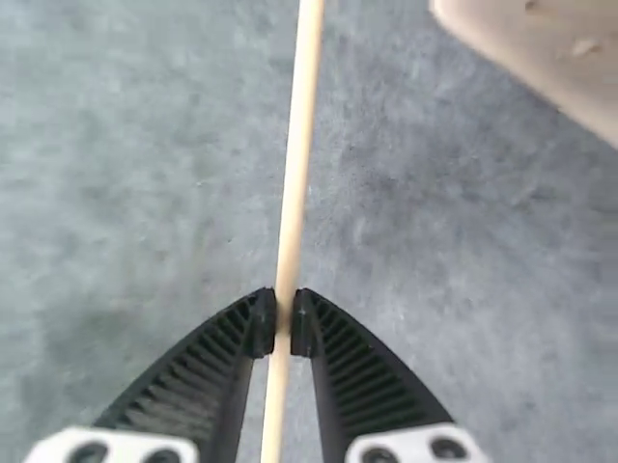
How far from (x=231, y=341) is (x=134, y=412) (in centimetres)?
2.8

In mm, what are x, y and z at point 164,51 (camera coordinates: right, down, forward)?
(-49, -62, 154)

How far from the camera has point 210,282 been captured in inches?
6.94

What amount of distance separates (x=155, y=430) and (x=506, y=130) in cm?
14.2

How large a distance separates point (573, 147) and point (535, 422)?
0.370 feet

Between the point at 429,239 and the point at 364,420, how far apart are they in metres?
0.096

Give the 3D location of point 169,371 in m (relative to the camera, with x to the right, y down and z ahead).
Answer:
(-0.029, 0.031, 0.094)

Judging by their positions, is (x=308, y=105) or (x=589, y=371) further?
(x=589, y=371)

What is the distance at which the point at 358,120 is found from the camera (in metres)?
0.157

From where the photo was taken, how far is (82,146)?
0.540ft

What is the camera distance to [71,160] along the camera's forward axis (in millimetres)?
166

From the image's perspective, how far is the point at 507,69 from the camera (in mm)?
148

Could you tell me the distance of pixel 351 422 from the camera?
8.3 cm

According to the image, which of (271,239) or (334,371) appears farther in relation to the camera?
(271,239)

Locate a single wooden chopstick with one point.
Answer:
(294, 174)

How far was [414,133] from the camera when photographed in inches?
6.19

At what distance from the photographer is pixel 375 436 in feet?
0.252
